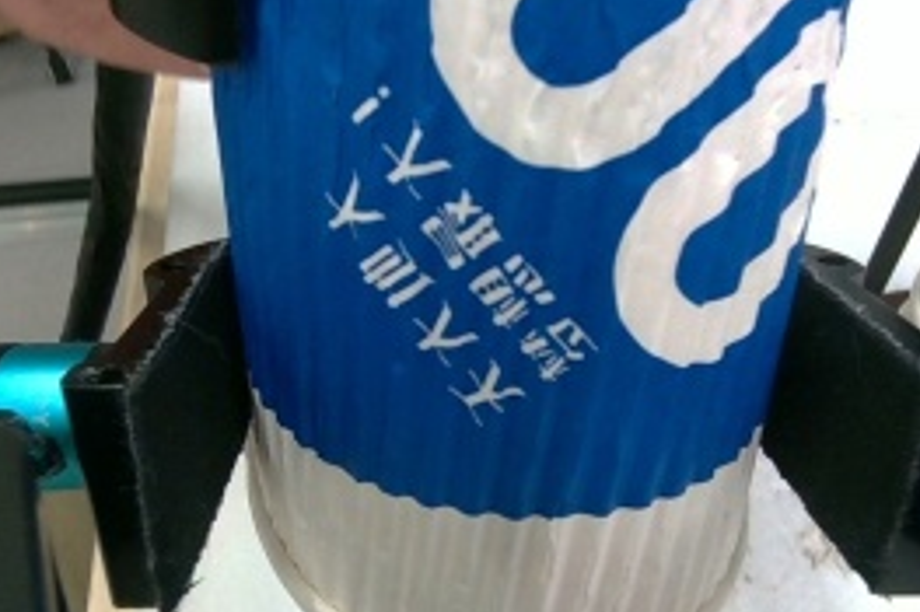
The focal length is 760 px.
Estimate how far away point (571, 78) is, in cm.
6.1
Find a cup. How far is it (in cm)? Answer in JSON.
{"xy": [519, 92], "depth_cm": 6.2}
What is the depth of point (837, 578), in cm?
18.7
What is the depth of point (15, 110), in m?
1.62
